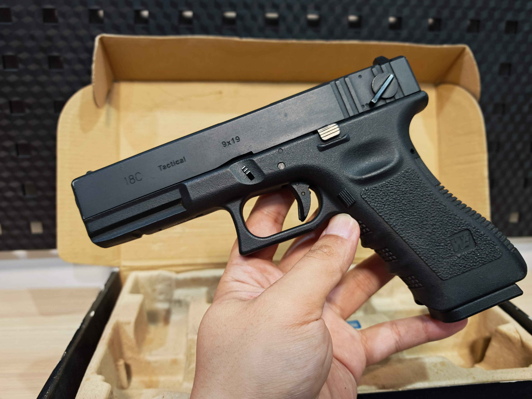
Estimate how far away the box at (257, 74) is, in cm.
30.4
